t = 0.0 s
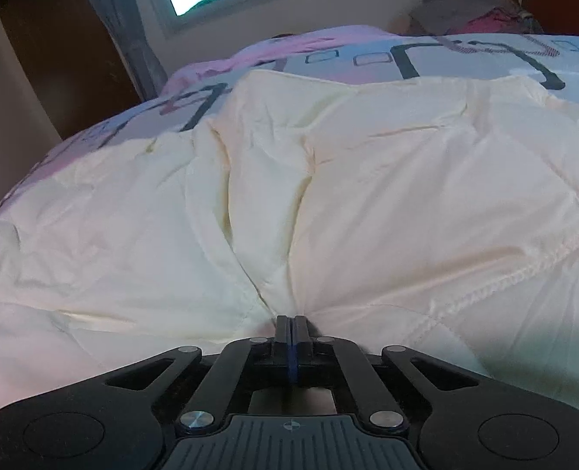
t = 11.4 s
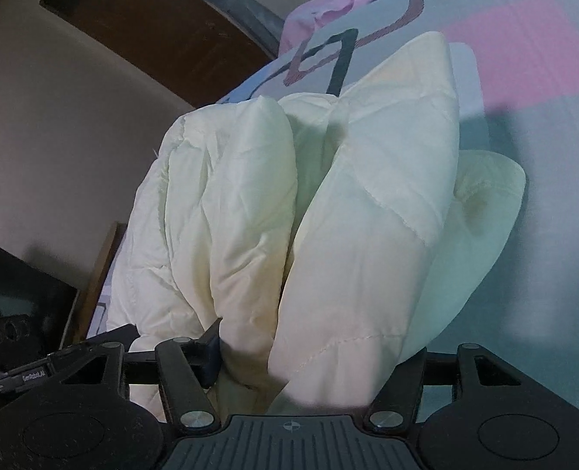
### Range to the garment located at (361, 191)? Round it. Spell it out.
nine centimetres

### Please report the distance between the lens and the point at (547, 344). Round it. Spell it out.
nine centimetres

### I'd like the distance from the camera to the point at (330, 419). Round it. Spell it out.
six centimetres

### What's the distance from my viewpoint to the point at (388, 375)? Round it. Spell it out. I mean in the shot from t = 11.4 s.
seven centimetres

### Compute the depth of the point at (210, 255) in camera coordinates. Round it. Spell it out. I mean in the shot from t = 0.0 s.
sixteen centimetres

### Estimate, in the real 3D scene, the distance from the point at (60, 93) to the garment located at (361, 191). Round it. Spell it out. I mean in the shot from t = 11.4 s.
two hundred fifty-eight centimetres

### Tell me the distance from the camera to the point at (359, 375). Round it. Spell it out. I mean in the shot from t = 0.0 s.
seven centimetres

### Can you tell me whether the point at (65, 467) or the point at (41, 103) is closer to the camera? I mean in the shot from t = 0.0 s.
the point at (65, 467)

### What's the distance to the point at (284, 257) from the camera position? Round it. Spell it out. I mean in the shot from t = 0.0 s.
sixteen centimetres

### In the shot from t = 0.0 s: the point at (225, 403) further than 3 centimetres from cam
yes

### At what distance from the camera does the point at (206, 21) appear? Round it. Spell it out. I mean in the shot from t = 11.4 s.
one hundred sixty-seven centimetres

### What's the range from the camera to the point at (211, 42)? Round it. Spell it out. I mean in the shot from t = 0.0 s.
one hundred sixty-nine centimetres

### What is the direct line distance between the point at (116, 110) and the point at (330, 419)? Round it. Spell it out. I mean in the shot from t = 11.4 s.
two hundred fifty-seven centimetres

